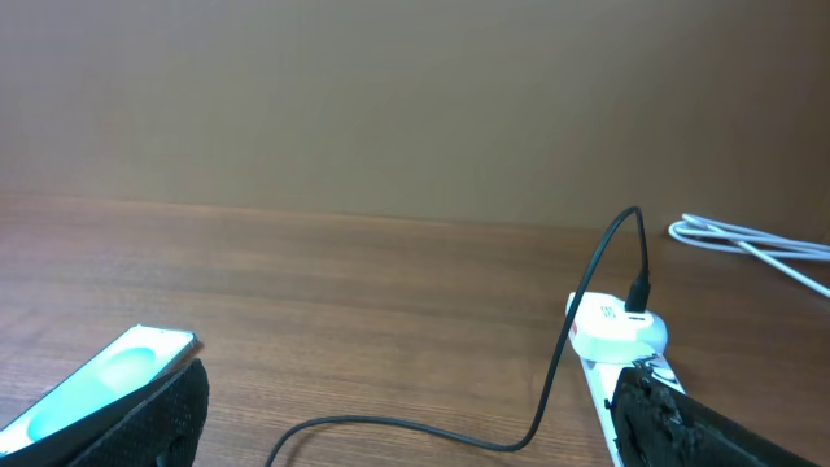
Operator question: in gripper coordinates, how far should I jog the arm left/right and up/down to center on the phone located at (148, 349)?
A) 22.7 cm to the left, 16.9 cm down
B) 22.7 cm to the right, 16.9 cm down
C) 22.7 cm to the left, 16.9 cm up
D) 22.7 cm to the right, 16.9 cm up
A
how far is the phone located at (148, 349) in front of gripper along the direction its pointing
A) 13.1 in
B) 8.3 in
B
